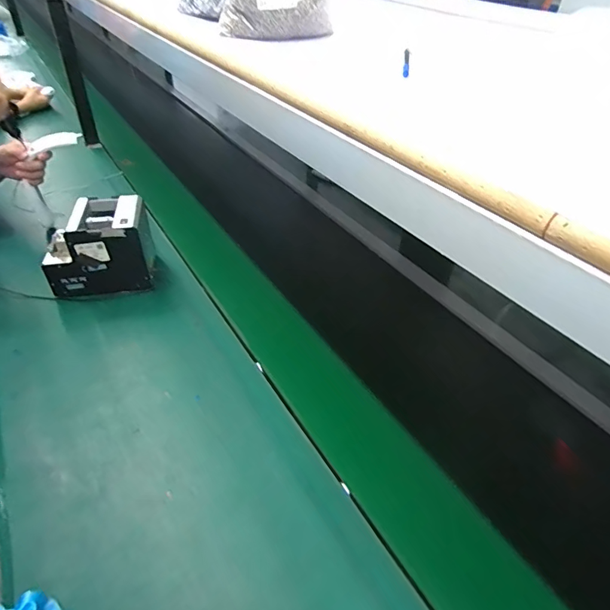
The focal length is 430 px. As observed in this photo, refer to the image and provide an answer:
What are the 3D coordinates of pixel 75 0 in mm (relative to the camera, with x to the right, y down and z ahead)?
(-683, -904, 1268)

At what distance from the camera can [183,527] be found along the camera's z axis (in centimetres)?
52.3

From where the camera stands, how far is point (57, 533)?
519 millimetres

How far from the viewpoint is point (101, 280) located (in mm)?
842

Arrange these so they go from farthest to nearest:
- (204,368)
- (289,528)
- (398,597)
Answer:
(204,368), (289,528), (398,597)

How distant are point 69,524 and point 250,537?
0.224 metres

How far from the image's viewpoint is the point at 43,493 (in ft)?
1.844

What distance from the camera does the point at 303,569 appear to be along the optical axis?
506 mm

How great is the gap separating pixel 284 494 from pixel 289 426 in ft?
0.342

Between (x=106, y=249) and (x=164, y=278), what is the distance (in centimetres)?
12.5

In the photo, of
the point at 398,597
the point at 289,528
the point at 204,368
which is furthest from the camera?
the point at 204,368

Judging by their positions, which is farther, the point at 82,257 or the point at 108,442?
the point at 82,257

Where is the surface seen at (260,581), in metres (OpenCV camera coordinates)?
(-0.051, 0.319, 0.491)

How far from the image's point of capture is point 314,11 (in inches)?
21.75

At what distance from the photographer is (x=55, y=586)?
0.471 metres

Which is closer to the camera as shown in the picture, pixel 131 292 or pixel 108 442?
pixel 108 442

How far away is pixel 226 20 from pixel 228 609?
718 mm

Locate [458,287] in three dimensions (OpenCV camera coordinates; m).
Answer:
(0.539, -0.060, 1.499)

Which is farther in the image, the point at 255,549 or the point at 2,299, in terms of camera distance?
the point at 2,299

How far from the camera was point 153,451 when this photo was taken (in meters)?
0.602

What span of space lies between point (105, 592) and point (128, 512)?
87 millimetres

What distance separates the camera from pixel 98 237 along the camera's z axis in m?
0.778

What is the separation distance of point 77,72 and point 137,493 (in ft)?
4.680
